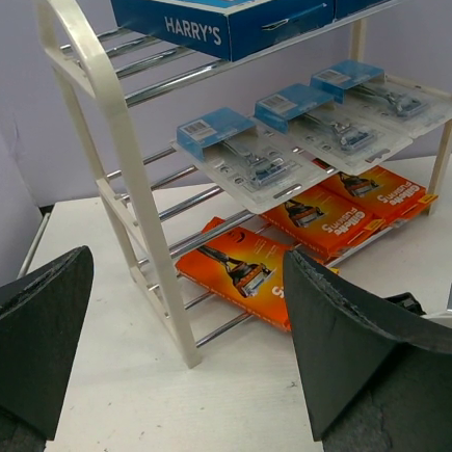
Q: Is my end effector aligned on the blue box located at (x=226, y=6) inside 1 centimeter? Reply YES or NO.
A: NO.
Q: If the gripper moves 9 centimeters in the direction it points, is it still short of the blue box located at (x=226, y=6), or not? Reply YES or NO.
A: YES.
